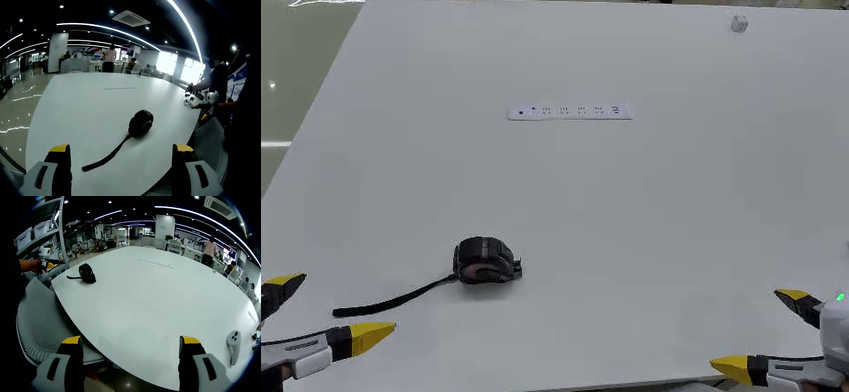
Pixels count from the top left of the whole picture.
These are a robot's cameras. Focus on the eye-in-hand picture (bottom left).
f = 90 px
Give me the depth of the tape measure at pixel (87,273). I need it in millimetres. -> 343 millimetres
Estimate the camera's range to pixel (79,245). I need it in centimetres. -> 382.6 centimetres
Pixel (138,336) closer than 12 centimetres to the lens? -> No
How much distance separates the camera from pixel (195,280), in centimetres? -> 40.8 centimetres
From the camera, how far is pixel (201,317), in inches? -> 8.9 inches
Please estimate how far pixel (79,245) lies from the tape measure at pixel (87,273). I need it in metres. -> 5.485 metres
